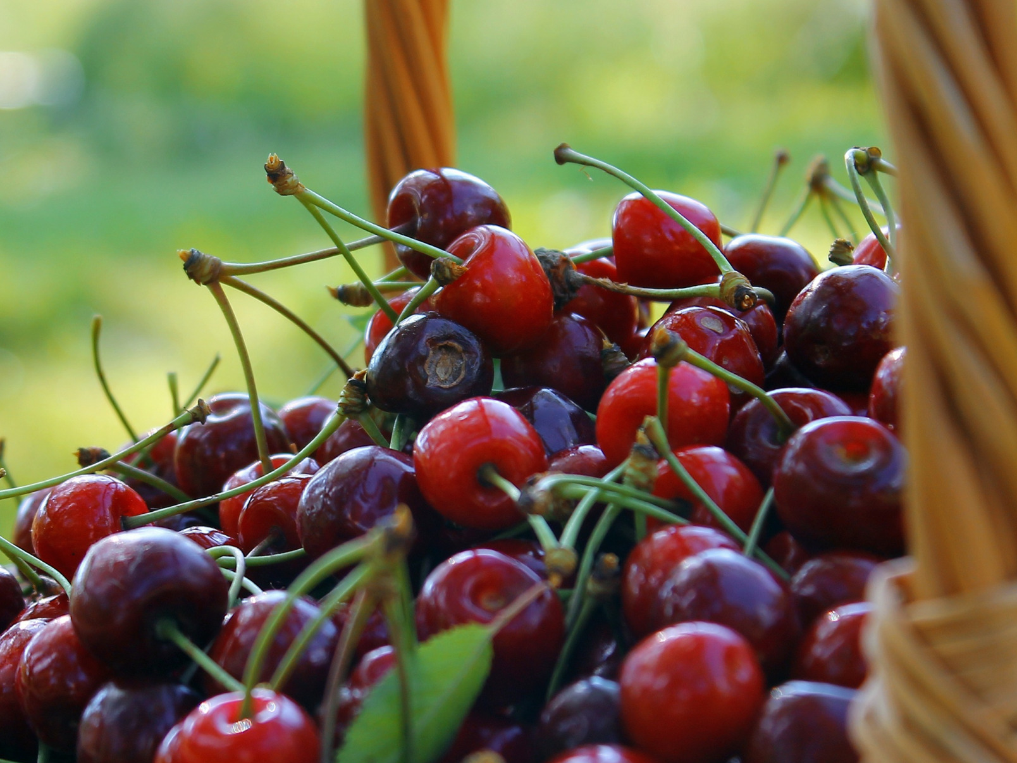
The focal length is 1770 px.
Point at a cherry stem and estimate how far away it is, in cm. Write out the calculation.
Position in the image: (246, 372)
Edges: (217, 282), (271, 469)
Apparent span = sqrt((271 - 217)^2 + (469 - 282)^2) = 195 px
Real span ≈ 3.7 cm
Distance from the camera = focal length * real span / apparent span = 1770 * 3.7 / 195 = 33.6 cm
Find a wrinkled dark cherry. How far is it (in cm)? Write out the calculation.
Position in the image: (147, 599)
Edges: (75, 629), (219, 570)
Apparent span = sqrt((219 - 75)^2 + (629 - 570)^2) = 156 px
Real span ≈ 2.5 cm
Distance from the camera = focal length * real span / apparent span = 1770 * 2.5 / 156 = 28.4 cm
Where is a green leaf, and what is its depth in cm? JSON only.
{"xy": [432, 712], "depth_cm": 25.8}
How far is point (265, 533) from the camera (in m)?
0.33
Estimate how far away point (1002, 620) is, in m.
0.22
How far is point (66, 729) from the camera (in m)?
0.29
